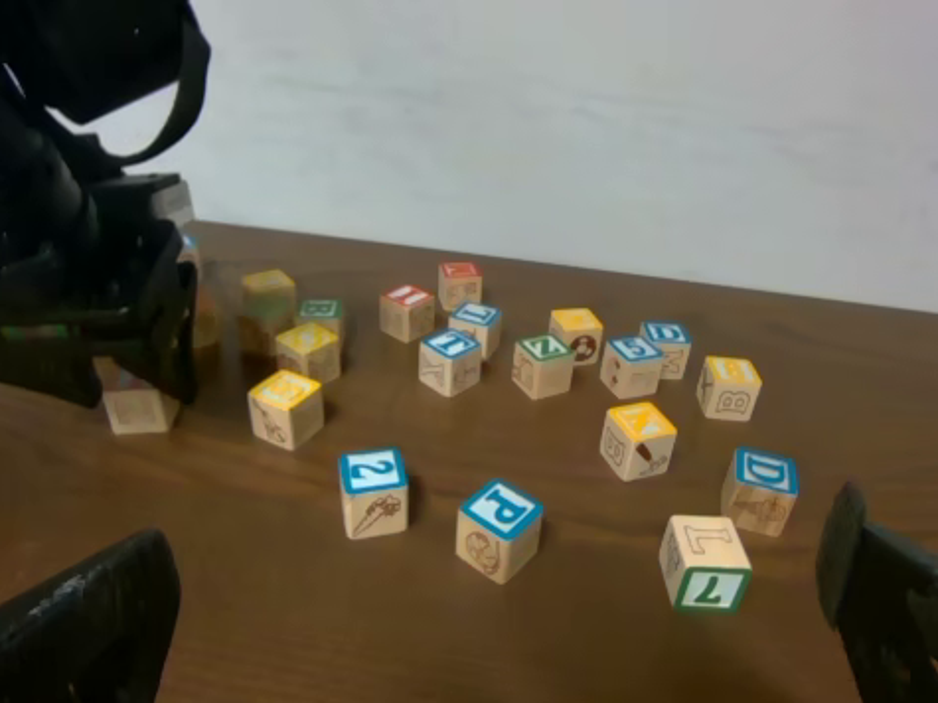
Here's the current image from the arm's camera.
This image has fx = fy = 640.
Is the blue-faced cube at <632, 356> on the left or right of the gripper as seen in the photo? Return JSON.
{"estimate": "right"}
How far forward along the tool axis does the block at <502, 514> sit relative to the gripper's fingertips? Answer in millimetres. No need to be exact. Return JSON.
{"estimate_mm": 164}
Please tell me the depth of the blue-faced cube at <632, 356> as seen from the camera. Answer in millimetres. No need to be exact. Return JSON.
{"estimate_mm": 425}
